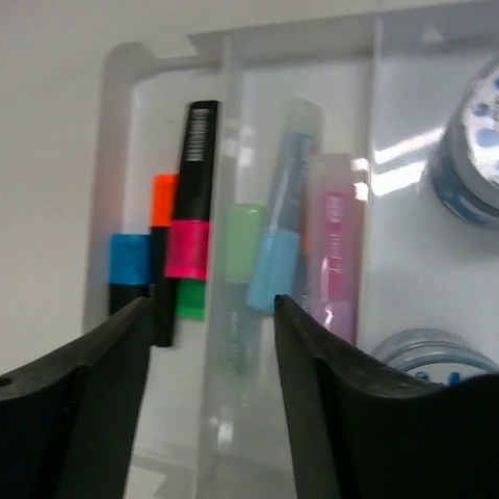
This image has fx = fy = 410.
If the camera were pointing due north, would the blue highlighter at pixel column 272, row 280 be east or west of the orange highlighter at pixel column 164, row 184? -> East.
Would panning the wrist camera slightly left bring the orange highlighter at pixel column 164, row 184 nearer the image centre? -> Yes.
